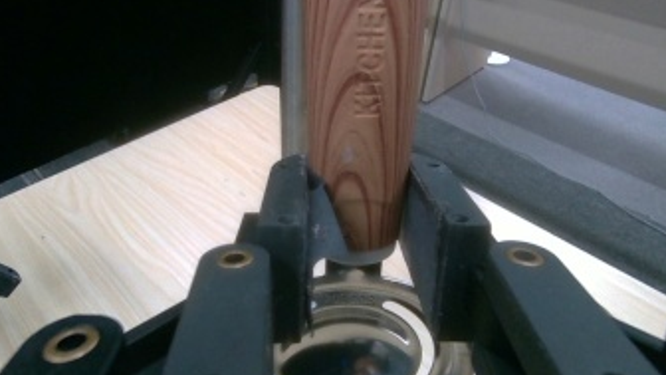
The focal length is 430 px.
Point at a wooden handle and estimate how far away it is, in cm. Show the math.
Location: (371, 72)
Edges: (306, 87), (417, 87)
Size in pixels = 417 - 306 = 111 px
Real size ~ 2.2 cm
Distance = focal length * real size / size in pixels = 430 * 2.2 / 111 = 8.5 cm
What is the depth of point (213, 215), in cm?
48.3
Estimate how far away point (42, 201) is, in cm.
48.8
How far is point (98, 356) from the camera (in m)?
0.056
